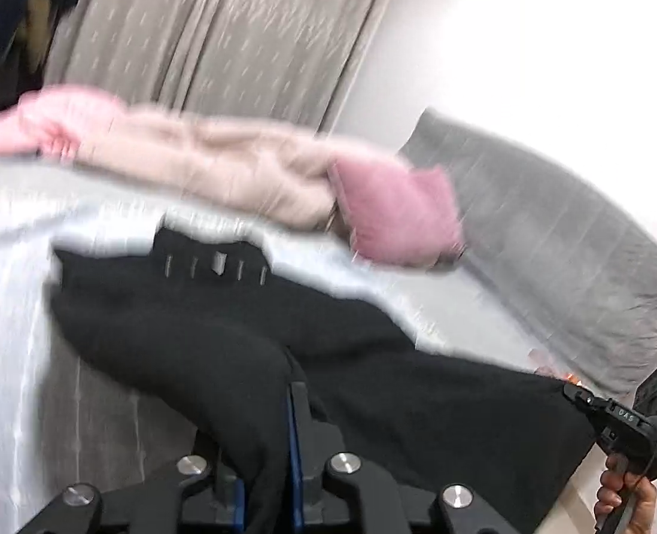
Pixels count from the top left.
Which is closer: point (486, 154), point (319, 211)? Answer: Point (319, 211).
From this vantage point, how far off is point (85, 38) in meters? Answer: Its depth is about 1.61 meters.
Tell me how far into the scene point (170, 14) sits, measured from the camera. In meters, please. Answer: Point (170, 14) sits about 1.85 meters away.
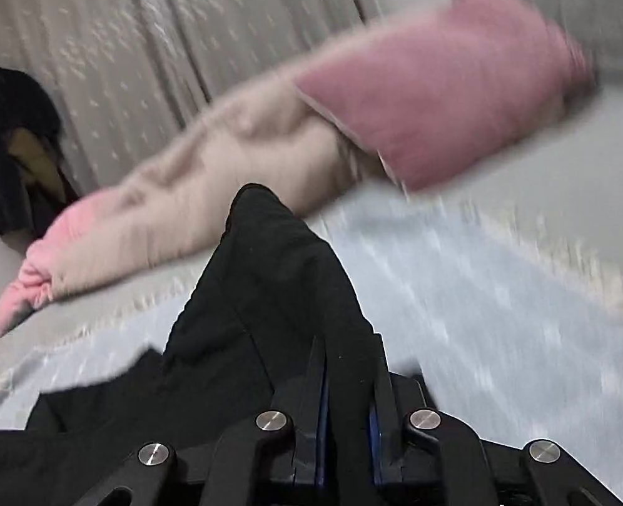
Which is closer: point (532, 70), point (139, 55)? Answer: Point (532, 70).
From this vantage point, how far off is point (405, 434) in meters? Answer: Its depth is about 0.08 meters.
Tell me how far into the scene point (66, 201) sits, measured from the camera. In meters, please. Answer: Point (66, 201) sits about 1.97 meters away.
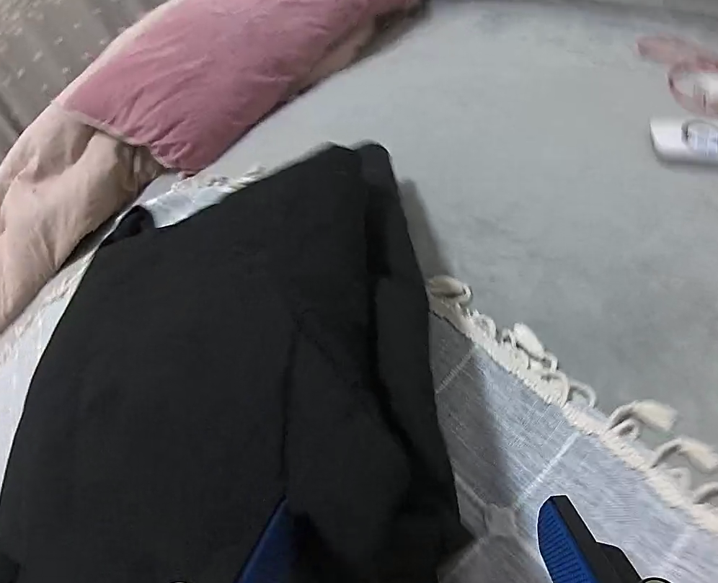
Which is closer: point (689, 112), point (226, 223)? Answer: Point (226, 223).
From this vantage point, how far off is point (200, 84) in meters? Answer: Its depth is about 0.63 meters.
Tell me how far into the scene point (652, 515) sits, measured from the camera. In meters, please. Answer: Point (652, 515) sits about 0.15 meters away.
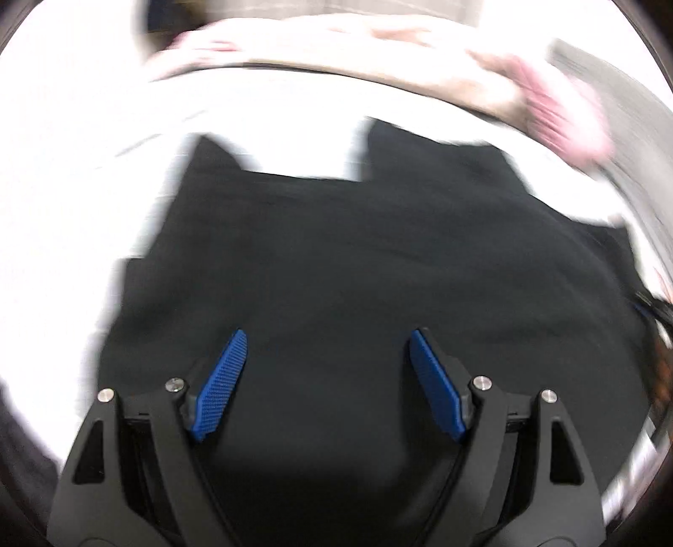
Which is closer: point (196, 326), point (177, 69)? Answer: Point (196, 326).
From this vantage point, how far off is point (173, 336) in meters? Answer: Its depth is about 0.12 meters.
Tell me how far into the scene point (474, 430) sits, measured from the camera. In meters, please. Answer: Point (474, 430) sits about 0.06 meters away.
